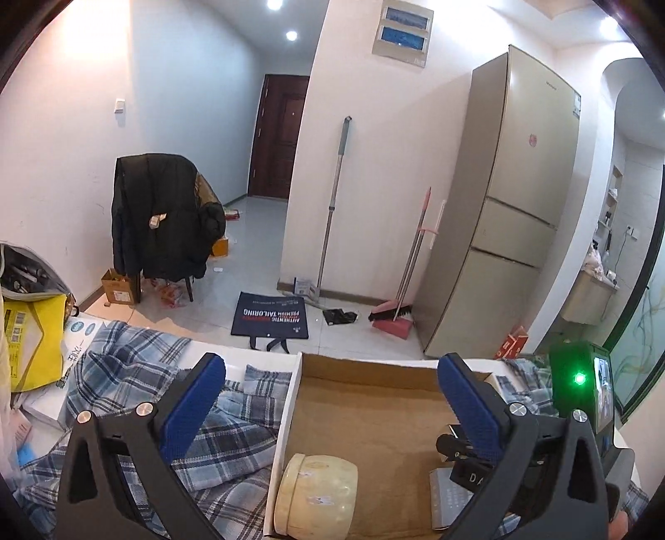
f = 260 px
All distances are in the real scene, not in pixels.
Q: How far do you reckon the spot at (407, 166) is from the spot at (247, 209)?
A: ~255 cm
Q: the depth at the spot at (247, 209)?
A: ~328 cm
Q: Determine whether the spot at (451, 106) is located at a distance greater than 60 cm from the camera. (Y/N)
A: Y
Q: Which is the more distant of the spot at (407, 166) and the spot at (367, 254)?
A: the spot at (367, 254)
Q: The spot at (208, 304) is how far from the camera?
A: ~146 cm
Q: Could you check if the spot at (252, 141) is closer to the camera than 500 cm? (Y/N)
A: Y
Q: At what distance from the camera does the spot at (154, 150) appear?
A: ~150 cm
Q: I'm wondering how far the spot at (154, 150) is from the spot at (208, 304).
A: ~138 cm
